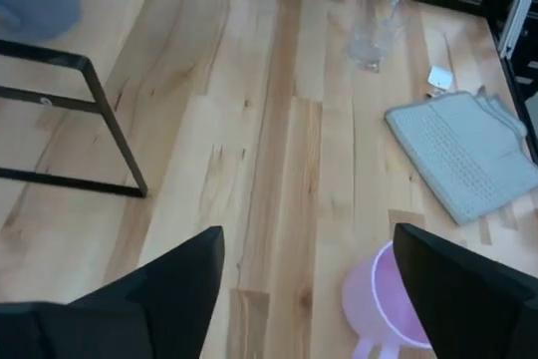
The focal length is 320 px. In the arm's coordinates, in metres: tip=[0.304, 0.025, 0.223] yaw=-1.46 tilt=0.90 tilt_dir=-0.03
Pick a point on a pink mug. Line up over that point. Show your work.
Pink mug: at (385, 322)
Going straight down, the gripper lands at: (247, 327)
Gap right in the picture ~ 0.096 m
Gap up in the picture ~ -0.006 m
Picture right, in the arm's axes = (cos(yaw), sin(yaw)) = (cos(-1.46), sin(-1.46)) = (0.111, -0.994)
Picture up, in the arm's axes = (-sin(yaw), cos(yaw)) = (0.994, 0.111)
Move = gap right * picture right + gap up * picture up = 0.096 * (0.111, -0.994) + (-0.006) * (0.994, 0.111) = (0.005, -0.096) m
Goal = tip + move = (0.304, 0.025) + (0.005, -0.096) = (0.309, -0.071) m
Length of the move = sqrt(0.005**2 + (-0.096)**2) = 0.096 m
Lined up already (within 0.02 m)? 0.096 >= 0.02, so no
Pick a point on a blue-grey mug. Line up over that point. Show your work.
Blue-grey mug: at (17, 20)
Going straight down, the gripper lands at: (247, 327)
Gap right in the picture ~ -0.174 m
Gap up in the picture ~ 0.158 m
Picture right, in the arm's axes = (cos(yaw), sin(yaw)) = (cos(-1.46), sin(-1.46)) = (0.111, -0.994)
Picture up, in the arm's axes = (-sin(yaw), cos(yaw)) = (0.994, 0.111)
Move = gap right * picture right + gap up * picture up = -0.174 * (0.111, -0.994) + 0.158 * (0.994, 0.111) = (0.138, 0.190) m
Goal = tip + move = (0.304, 0.025) + (0.138, 0.190) = (0.442, 0.215) m
Length of the move = sqrt(0.138**2 + 0.190**2) = 0.235 m
Lined up already (within 0.02 m)? 0.235 >= 0.02, so no
